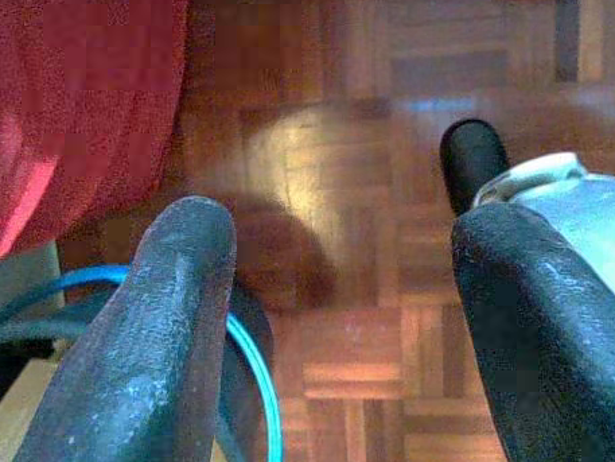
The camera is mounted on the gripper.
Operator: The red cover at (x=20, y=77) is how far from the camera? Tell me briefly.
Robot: Estimated at 373 millimetres.
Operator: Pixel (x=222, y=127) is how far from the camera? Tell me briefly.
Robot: Estimated at 666 millimetres.
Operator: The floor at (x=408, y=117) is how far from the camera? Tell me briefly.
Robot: Estimated at 631 millimetres.
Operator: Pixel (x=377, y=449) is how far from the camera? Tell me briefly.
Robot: Estimated at 744 millimetres.
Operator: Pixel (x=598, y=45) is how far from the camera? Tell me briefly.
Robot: Estimated at 584 millimetres.
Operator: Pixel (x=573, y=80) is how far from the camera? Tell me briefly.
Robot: Estimated at 597 millimetres.
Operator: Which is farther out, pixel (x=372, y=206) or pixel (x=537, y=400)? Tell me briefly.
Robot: Pixel (x=372, y=206) sits farther back.
